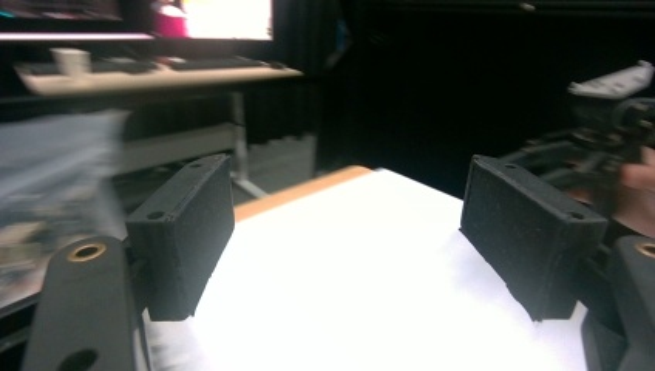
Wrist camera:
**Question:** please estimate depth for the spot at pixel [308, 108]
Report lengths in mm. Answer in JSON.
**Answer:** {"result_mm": 2824}

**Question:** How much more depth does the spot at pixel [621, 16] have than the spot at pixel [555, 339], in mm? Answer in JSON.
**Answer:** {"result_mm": 494}

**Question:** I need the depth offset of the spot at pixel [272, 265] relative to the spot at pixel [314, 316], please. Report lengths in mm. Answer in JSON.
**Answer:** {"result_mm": 74}

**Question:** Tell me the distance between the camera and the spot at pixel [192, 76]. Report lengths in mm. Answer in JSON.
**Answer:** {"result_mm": 1305}

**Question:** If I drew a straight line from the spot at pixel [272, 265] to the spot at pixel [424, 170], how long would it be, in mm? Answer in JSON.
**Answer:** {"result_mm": 1125}

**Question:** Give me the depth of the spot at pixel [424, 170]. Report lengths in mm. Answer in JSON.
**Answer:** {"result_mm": 1459}

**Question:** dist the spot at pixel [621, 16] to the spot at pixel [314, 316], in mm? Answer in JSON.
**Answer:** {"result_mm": 1096}

